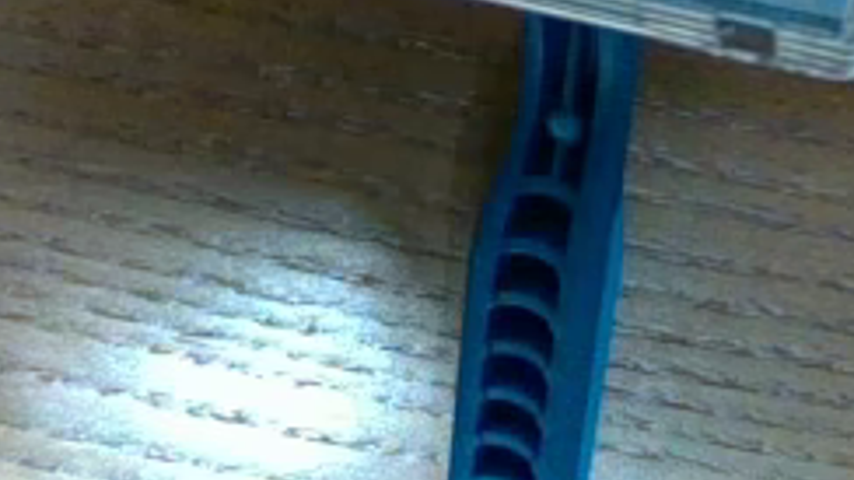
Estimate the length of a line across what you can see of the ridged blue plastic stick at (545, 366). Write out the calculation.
Actual size ≈ 1.2 cm
Opposite edges: (464, 358), (603, 373)
Size in pixels = √((603 − 464)² + (373 − 358)²) = 140 px
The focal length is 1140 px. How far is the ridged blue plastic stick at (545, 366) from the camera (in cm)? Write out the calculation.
Distance = focal length × actual size ÷ size in pixels = 1140 × 1.2 ÷ 140 = 9.8 cm
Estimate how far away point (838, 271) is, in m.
0.098
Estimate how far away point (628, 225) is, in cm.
9.6
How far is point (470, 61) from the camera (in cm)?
9.2
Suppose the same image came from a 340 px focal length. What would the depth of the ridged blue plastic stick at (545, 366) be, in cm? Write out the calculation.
Distance = focal length × actual size ÷ size in pixels = 340 × 1.2 ÷ 140 = 2.9 cm
